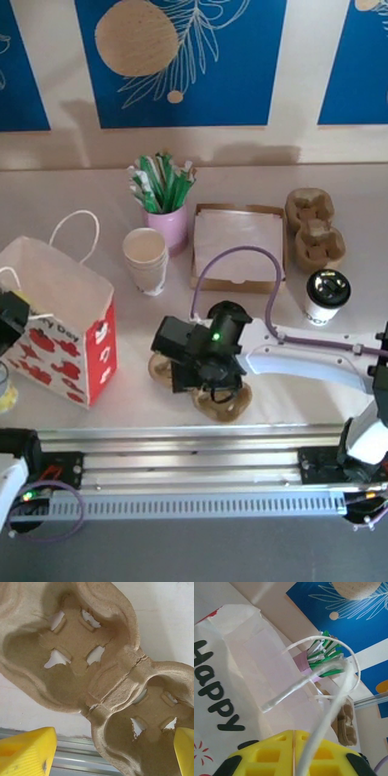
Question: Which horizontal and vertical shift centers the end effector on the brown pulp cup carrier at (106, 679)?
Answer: Left: 7 mm and up: 19 mm

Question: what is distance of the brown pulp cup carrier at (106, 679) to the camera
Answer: 119 mm

